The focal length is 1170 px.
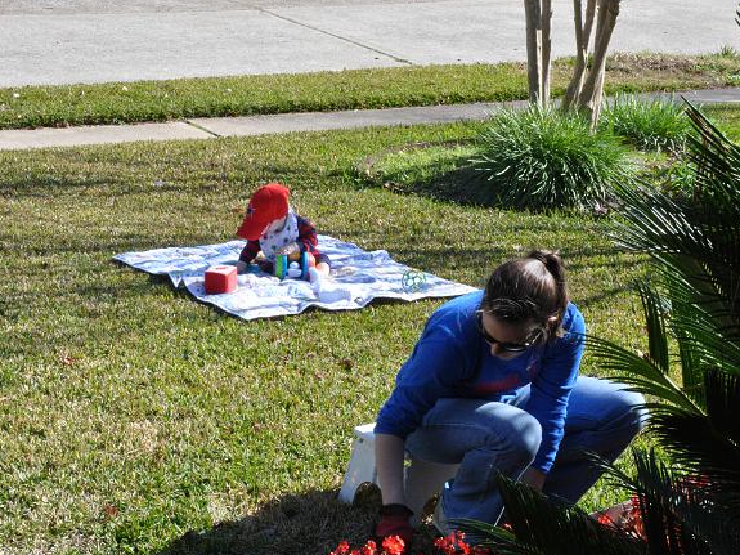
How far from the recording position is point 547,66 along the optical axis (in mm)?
9813

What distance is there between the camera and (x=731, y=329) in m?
2.25

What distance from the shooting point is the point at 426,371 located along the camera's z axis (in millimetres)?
3477

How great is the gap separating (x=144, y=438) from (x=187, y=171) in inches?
183

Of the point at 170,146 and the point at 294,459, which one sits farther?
the point at 170,146

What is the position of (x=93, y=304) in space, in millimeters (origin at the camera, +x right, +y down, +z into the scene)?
(-1425, 139, 6034)

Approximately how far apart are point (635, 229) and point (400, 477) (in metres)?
1.41

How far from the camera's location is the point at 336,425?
4.71 meters

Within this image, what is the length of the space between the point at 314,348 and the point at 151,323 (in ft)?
2.83

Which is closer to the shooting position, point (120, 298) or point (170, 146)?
point (120, 298)

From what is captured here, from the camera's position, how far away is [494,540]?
2.47 m

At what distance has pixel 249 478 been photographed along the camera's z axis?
4.23 metres

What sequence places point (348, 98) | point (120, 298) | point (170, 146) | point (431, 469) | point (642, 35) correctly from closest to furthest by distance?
point (431, 469) → point (120, 298) → point (170, 146) → point (348, 98) → point (642, 35)

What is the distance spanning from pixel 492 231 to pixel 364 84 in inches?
207

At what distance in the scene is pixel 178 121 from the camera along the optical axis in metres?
10.9

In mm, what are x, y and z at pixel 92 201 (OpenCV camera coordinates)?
(-1906, -521, 8033)

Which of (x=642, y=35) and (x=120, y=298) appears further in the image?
(x=642, y=35)

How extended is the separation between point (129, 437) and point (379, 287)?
2187 mm

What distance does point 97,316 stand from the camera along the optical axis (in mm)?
5878

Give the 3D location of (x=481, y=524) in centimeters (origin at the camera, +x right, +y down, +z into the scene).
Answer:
(24, 52, 248)

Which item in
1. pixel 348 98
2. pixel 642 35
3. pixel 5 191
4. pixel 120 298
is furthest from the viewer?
pixel 642 35

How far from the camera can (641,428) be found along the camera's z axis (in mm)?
3891

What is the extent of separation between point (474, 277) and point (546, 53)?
3.72 m
